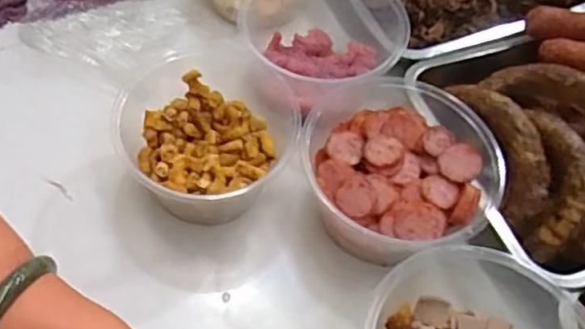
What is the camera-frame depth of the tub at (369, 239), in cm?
56.9
